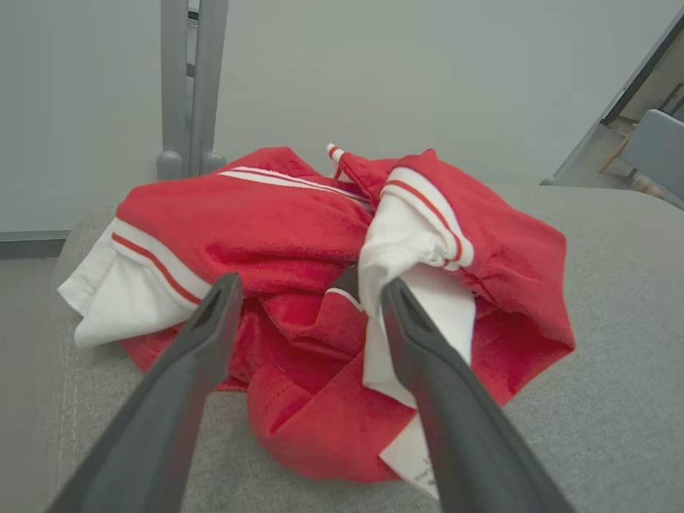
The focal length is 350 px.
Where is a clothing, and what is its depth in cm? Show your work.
Pixel: (267, 221)
Opposite edges: (252, 428), (411, 156)
Apparent size = sqrt((411 - 252)^2 + (428 - 156)^2) = 315 px
True size ≈ 14.5 cm
Distance = focal length * true size / apparent size = 350 * 14.5 / 315 = 16.1 cm
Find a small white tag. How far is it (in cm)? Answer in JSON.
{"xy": [403, 454], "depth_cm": 13.1}
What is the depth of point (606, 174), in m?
2.04
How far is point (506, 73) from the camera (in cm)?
67.1
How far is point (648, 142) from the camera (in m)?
1.79
